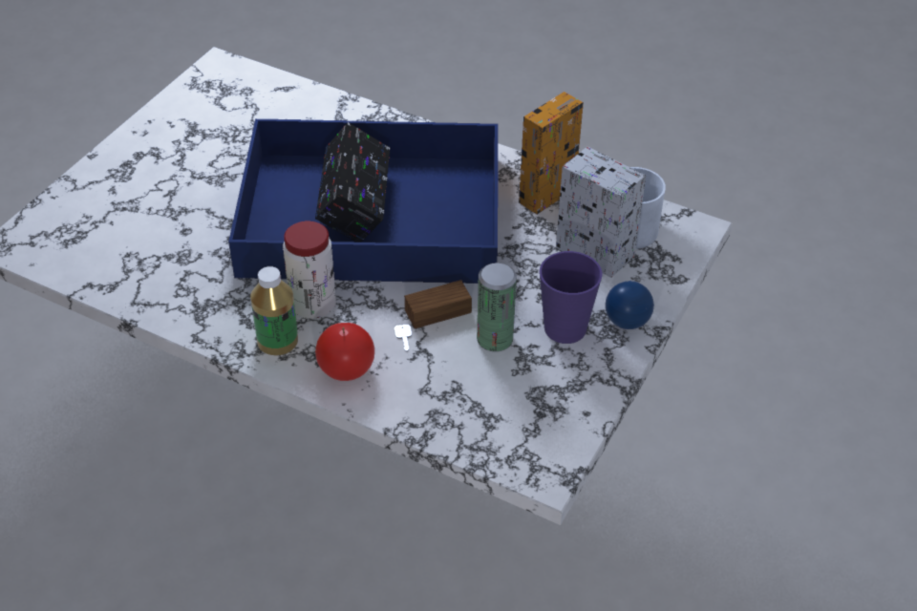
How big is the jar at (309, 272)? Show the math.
True span: about 14.9 cm
Opposite edges: (304, 221), (314, 318)
Apparent span = sqrt((314 - 304)^2 + (318 - 221)^2) = 98 px
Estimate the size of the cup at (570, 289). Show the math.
True span: about 13.3 cm
Opposite edges: (570, 251), (570, 343)
Apparent span = 343 - 251 = 92 px
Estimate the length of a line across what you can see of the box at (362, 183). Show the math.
True span: about 10.2 cm
Opposite edges: (321, 177), (385, 187)
Apparent span = sqrt((385 - 321)^2 + (187 - 177)^2) = 65 px
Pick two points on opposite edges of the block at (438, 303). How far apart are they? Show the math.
True span: about 9.6 cm
Opposite edges: (406, 313), (469, 295)
Apparent span = sqrt((469 - 406)^2 + (313 - 295)^2) = 66 px
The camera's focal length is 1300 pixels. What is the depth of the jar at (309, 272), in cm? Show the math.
Distance from the camera = focal length * true span / apparent span = 1300 * 14.9 / 98 = 197.7 cm
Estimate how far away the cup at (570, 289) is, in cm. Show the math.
Distance from the camera = focal length * true span / apparent span = 1300 * 13.3 / 92 = 187.9 cm
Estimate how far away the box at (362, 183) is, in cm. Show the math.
Distance from the camera = focal length * true span / apparent span = 1300 * 10.2 / 65 = 204.0 cm
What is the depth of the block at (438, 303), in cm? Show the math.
Distance from the camera = focal length * true span / apparent span = 1300 * 9.6 / 66 = 189.1 cm
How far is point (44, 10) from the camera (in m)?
3.839
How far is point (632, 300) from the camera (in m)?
1.866
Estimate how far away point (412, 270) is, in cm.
196.4
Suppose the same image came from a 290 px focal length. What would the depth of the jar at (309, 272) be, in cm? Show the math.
Distance from the camera = focal length * true span / apparent span = 290 * 14.9 / 98 = 44.1 cm
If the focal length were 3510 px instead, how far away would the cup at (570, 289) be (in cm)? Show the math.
Distance from the camera = focal length * true span / apparent span = 3510 * 13.3 / 92 = 507.4 cm
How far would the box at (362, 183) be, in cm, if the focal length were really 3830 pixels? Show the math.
Distance from the camera = focal length * true span / apparent span = 3830 * 10.2 / 65 = 601.0 cm
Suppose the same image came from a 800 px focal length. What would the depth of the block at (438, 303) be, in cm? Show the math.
Distance from the camera = focal length * true span / apparent span = 800 * 9.6 / 66 = 116.4 cm
